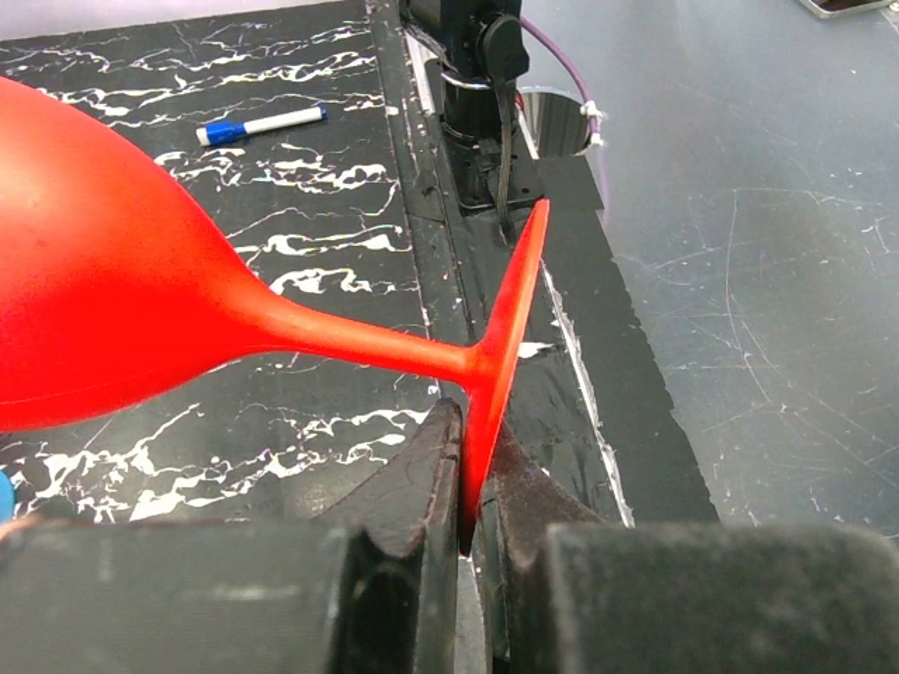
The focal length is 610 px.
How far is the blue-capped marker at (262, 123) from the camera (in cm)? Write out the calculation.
Physical span ≈ 11.3 cm
Opposite edges: (197, 137), (326, 111)
Apparent span = √((326 - 197)² + (137 - 111)²) = 132 px
Depth = focal length × physical span / apparent span = 610 × 11.3 / 132 = 52.2 cm
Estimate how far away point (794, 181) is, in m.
0.512
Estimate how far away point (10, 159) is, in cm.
10.1
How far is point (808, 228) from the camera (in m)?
0.483
